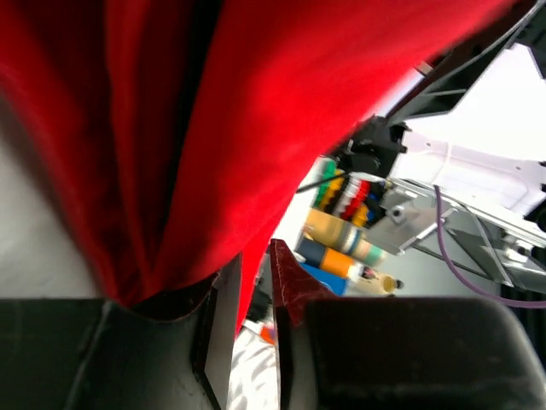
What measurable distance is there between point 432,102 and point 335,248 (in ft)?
8.412

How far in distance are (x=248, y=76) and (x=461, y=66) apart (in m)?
0.246

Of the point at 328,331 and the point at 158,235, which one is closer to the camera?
the point at 328,331

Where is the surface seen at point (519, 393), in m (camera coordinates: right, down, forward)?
(0.022, 0.016, 0.029)

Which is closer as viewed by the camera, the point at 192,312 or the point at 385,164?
the point at 192,312

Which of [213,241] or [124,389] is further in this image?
[213,241]

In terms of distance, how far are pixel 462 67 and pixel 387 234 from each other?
2.970 feet

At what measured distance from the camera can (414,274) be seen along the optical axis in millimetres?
2860

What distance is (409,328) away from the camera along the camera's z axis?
0.032 m

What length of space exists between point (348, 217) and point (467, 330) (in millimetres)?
3095

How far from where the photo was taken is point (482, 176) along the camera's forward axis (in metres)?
0.469

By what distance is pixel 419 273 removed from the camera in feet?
9.385

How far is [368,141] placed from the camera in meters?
0.486

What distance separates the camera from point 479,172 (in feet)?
1.533

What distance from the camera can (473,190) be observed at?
0.487 metres

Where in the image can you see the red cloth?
(171,128)

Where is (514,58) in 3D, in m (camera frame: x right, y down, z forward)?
(0.459, -0.277, 0.614)

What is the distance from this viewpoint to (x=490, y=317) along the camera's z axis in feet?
0.112
